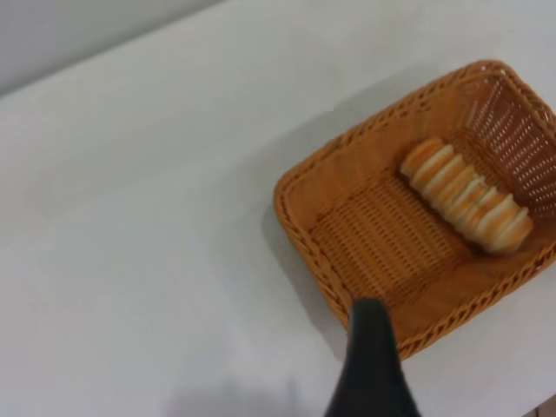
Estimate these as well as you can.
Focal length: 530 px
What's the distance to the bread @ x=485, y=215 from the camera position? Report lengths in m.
0.548 meters.

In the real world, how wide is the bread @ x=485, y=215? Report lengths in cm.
5.8 centimeters.

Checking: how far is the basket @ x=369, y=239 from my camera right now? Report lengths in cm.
58.2 centimeters.

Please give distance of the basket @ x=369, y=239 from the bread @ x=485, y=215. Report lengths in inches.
4.7 inches.

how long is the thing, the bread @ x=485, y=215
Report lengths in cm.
14.6 centimeters.

